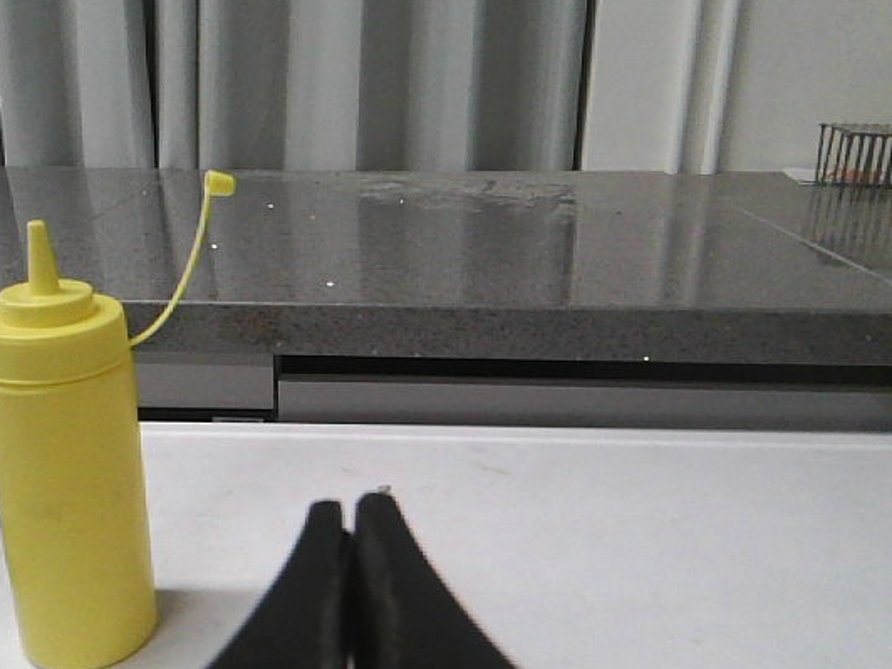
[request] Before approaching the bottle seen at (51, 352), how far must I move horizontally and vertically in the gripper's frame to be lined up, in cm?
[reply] left by 12.1 and down by 4.9
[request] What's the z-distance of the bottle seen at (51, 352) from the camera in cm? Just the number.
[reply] 32.2
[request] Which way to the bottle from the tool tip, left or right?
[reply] left
